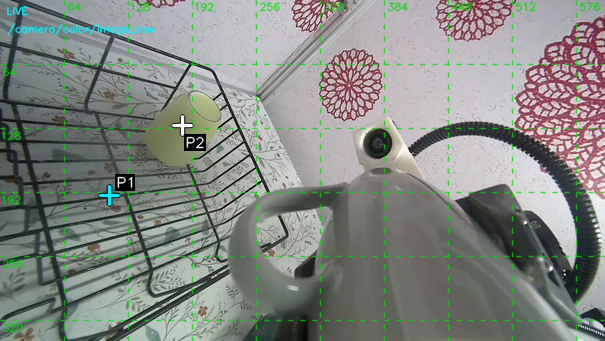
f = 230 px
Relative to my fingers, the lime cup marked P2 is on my left.
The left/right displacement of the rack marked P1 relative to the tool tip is 279 millimetres to the left.
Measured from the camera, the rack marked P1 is 322 millimetres away.
